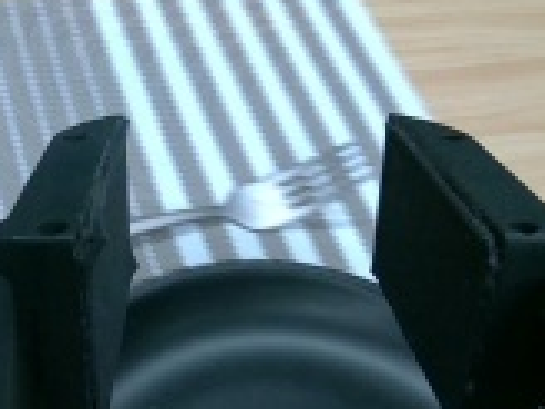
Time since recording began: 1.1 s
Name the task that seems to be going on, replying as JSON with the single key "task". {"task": "setting or clearing a table"}
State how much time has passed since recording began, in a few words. 1.1 seconds
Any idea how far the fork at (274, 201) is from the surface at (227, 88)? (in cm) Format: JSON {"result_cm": 6.4}
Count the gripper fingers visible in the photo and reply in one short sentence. There are two gripper fingers visible.
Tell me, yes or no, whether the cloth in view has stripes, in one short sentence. Yes, the cloth has stripes.
